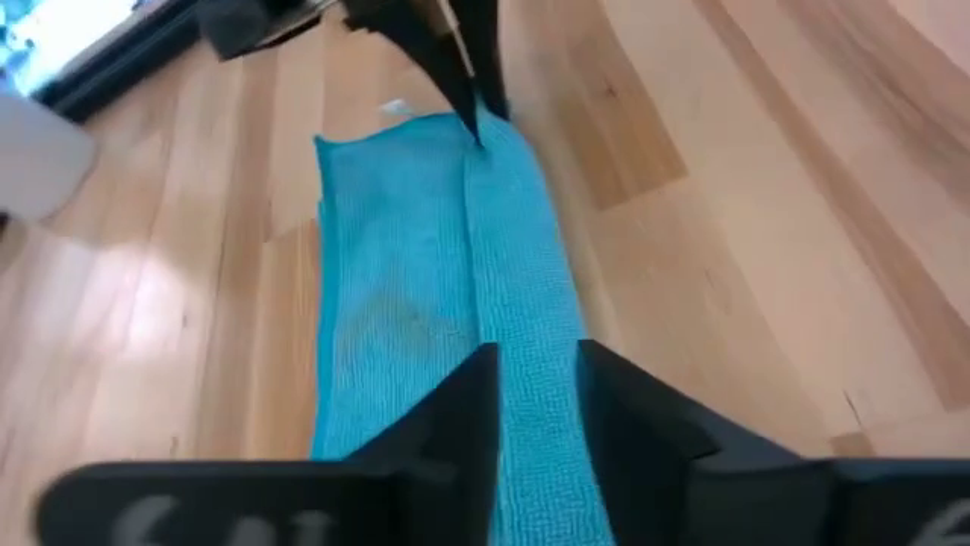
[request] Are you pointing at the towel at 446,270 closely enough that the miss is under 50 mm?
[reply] yes
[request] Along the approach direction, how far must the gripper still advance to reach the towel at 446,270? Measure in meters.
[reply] 0.098 m
